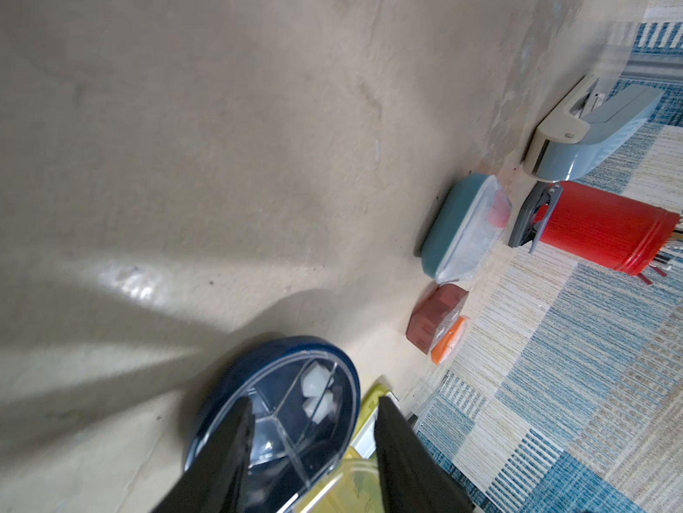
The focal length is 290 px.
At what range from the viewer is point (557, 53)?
218 mm

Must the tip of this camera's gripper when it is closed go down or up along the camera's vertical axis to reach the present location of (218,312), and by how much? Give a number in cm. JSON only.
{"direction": "up", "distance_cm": 3.3}

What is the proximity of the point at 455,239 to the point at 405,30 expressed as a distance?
0.367 ft

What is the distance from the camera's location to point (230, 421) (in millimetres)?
76

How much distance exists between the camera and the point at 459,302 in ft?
0.82

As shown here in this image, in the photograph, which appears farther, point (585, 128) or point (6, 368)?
point (585, 128)

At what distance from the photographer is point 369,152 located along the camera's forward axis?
0.10m

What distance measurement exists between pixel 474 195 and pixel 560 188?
1.097ft

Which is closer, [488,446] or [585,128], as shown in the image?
[585,128]

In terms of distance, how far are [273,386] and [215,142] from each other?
8.2 cm

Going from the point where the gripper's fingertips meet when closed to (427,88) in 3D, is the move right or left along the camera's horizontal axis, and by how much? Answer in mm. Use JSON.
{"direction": "right", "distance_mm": 40}

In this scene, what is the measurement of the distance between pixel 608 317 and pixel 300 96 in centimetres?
78.7

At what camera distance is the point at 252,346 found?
98 mm

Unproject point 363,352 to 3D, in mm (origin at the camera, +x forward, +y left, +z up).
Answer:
(190, -13, -58)

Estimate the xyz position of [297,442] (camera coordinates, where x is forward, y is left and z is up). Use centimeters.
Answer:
(12.3, 1.9, -7.4)

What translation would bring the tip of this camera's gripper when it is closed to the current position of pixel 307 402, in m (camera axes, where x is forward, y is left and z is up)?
(0.023, 0.006, -0.009)

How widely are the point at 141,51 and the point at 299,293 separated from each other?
0.08 metres

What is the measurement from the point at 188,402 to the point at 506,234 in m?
0.44

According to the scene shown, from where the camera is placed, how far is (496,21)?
126 millimetres

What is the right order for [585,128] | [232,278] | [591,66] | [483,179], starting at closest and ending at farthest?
1. [232,278]
2. [483,179]
3. [585,128]
4. [591,66]

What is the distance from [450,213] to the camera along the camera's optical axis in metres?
0.17

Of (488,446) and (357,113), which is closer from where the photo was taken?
(357,113)

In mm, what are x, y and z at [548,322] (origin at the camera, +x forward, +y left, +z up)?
(676, -451, -134)

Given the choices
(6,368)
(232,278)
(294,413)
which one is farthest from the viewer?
(294,413)

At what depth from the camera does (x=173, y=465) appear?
96mm

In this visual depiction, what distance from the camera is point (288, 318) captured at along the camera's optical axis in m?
0.11

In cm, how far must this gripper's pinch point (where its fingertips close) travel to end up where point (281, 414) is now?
2.4
